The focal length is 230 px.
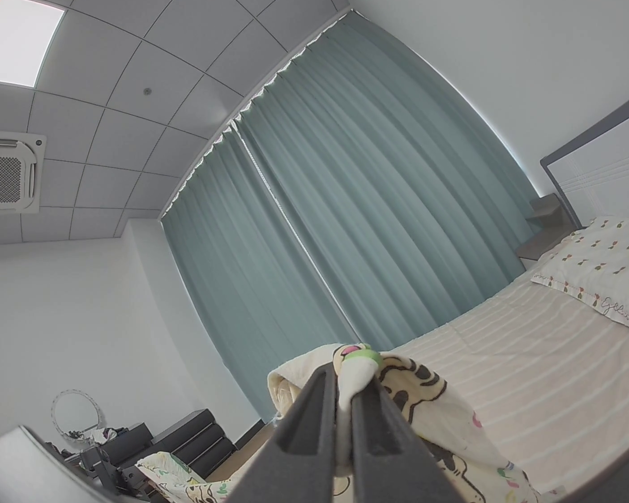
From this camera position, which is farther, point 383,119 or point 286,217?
point 286,217

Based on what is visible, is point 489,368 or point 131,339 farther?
point 131,339

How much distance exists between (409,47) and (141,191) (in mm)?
2998

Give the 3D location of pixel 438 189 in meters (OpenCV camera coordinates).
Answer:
(0.824, -0.413, 1.389)

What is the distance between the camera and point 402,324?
1.56 m

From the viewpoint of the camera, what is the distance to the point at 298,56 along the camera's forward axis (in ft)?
5.79

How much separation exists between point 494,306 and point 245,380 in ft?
8.11

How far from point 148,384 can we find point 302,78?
3.40 metres

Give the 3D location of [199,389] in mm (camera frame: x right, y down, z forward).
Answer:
(-1226, 1433, 2102)

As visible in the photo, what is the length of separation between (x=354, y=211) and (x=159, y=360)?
2.64m

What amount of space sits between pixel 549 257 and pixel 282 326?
6.601 ft

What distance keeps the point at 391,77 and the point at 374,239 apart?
125.4 cm

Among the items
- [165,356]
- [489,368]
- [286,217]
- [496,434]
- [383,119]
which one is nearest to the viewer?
[496,434]

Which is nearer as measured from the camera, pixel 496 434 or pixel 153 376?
pixel 496 434

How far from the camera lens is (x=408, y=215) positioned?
1.49 metres

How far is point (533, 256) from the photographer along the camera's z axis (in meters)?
1.01

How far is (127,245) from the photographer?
8.238 ft

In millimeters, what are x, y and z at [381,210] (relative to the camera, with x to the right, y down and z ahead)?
(469, -292, 1572)

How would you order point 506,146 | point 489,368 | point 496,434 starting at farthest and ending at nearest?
point 506,146 → point 489,368 → point 496,434

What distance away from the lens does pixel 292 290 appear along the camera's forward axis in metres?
1.95

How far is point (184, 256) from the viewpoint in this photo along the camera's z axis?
2.64m

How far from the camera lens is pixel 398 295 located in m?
1.56

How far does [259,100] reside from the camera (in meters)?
1.98
